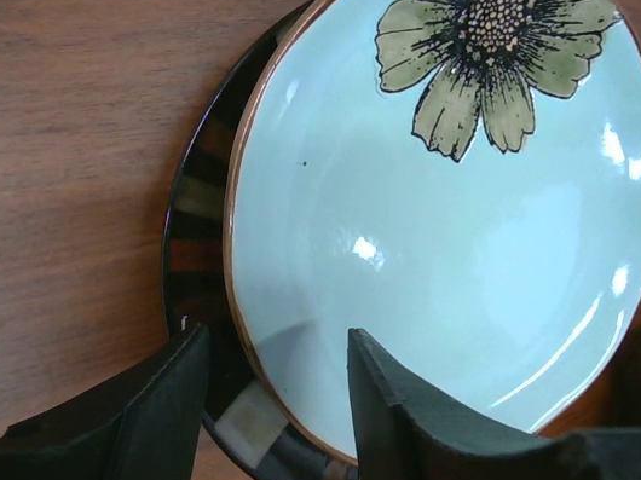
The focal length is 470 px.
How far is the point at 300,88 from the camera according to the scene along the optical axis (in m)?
0.140

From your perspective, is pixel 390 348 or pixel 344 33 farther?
pixel 390 348

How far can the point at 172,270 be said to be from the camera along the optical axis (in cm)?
15.2

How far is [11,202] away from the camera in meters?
0.163

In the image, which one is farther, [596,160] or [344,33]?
[596,160]

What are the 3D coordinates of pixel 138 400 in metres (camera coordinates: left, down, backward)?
(0.033, 0.029, -0.084)

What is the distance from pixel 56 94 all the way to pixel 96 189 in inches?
1.39

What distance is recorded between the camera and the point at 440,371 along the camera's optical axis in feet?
0.622

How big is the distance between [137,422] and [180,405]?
3.0 cm

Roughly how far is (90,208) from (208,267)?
2.13 inches

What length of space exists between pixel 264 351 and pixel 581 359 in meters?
0.151

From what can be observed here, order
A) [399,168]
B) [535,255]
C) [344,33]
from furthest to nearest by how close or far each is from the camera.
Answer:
[535,255]
[399,168]
[344,33]

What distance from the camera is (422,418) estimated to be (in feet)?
0.256

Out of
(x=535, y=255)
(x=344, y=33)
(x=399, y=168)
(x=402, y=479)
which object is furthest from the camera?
(x=535, y=255)

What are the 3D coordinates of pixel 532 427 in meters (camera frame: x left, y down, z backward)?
(-0.093, 0.082, -0.204)

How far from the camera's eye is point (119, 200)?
0.178m

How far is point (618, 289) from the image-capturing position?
0.215 metres

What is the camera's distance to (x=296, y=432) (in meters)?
0.186

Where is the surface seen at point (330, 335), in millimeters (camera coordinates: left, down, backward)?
(-4, 34, -165)

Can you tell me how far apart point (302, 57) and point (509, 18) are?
3.40 inches

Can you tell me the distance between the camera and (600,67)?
0.635 feet

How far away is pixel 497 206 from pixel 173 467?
0.153m

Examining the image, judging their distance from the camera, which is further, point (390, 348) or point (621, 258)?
point (621, 258)
